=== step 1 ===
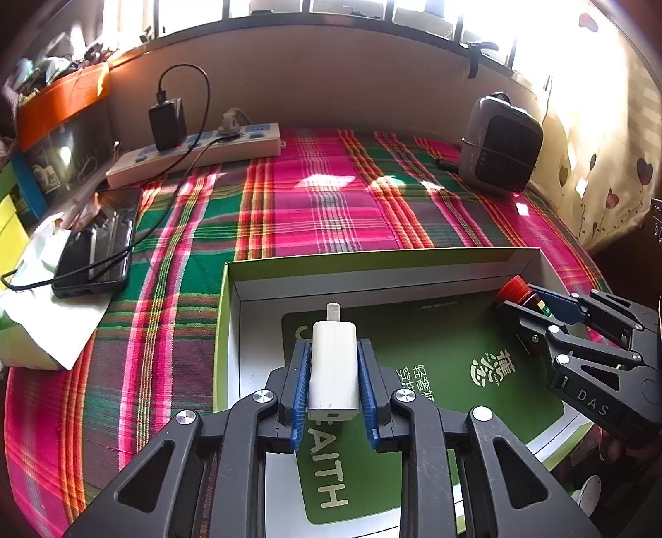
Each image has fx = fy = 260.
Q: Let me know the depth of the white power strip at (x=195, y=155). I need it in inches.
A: Approximately 10.2 in
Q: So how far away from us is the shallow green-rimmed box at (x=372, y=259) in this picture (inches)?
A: Approximately 5.7 in
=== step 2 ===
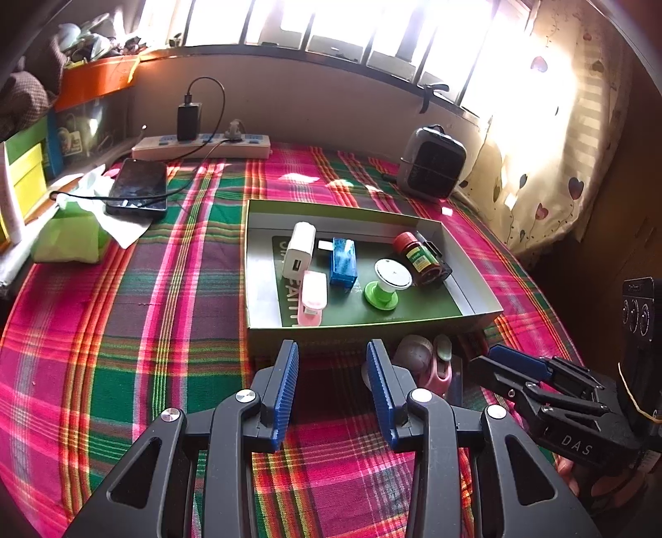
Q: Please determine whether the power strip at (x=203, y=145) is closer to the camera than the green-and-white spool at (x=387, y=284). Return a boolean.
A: False
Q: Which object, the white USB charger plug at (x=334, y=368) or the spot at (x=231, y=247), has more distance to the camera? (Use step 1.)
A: The spot at (x=231, y=247)
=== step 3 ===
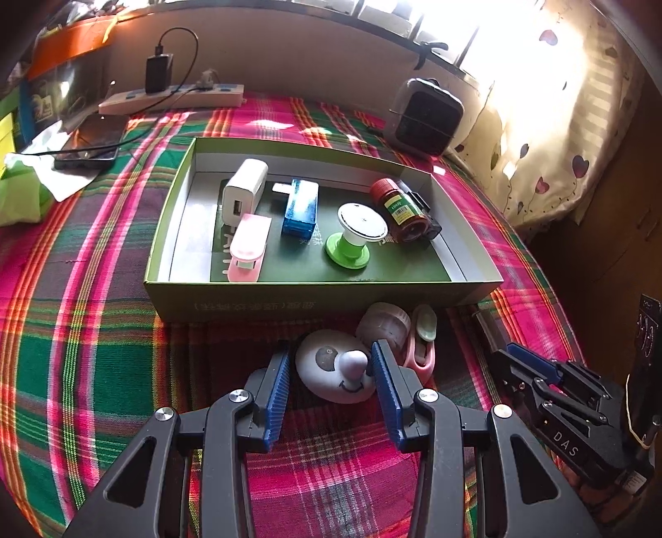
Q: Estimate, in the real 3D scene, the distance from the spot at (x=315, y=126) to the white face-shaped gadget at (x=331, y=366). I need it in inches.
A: Approximately 14.0 in
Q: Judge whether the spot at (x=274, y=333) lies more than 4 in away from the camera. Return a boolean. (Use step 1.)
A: True
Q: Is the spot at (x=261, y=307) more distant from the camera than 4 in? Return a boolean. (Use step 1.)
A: True
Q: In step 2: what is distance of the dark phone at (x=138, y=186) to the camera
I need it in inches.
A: Approximately 9.1 in
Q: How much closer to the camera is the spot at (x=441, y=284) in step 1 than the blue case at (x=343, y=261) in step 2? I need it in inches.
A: 2.4 in
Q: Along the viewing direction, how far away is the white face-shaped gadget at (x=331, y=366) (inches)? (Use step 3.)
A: Approximately 4.6 in
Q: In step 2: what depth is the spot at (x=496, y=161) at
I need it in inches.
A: Approximately 21.7 in
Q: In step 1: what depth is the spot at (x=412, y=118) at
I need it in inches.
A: Approximately 15.6 in
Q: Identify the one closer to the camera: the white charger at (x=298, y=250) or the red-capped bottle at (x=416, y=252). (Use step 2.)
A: The white charger
